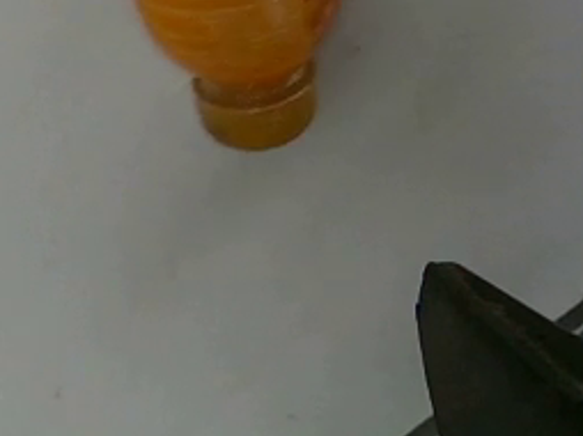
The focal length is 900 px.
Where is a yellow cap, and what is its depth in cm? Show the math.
Location: (246, 118)
Edges: (201, 118), (315, 104)
Size in the image = sqrt((315 - 201)**2 + (118 - 104)**2) = 115 px
Actual size ~ 3.7 cm
Distance from the camera = focal length * actual size / size in the image = 900 * 3.7 / 115 = 29.0 cm
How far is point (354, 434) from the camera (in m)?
0.405
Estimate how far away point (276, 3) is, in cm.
24.2
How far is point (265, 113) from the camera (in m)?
0.284
